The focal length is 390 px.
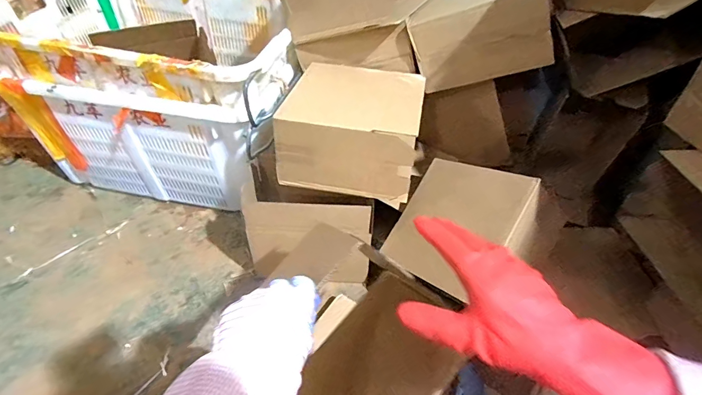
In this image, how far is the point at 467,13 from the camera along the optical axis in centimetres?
71.2

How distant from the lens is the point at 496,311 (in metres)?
0.295

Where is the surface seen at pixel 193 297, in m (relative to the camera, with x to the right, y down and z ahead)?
(-0.349, 0.221, 0.859)

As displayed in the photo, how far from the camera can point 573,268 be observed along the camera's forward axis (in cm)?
80.9

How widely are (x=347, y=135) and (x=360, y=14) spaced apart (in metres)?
0.259

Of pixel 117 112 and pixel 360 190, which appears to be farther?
pixel 117 112

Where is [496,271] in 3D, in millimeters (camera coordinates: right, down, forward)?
(116, 59, 308)

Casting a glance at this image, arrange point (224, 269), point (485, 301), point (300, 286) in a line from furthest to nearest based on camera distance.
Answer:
point (224, 269), point (300, 286), point (485, 301)

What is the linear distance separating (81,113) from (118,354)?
0.516m

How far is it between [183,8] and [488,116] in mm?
859

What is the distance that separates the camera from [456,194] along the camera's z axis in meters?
0.791

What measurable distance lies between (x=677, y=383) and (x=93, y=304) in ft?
3.193

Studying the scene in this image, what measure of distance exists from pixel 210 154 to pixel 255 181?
5.05 inches

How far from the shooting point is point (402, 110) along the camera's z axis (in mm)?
689

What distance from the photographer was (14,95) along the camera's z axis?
0.825 meters

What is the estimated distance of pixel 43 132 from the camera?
2.983ft

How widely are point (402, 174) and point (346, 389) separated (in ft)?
1.258

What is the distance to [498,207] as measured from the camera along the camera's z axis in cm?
75.1

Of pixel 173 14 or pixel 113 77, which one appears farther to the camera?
pixel 173 14

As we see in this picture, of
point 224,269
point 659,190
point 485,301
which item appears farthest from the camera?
point 224,269

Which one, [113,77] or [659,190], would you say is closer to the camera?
[659,190]

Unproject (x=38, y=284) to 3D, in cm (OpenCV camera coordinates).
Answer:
(-68.6, 19.1, 85.1)

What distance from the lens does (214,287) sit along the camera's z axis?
0.880 metres
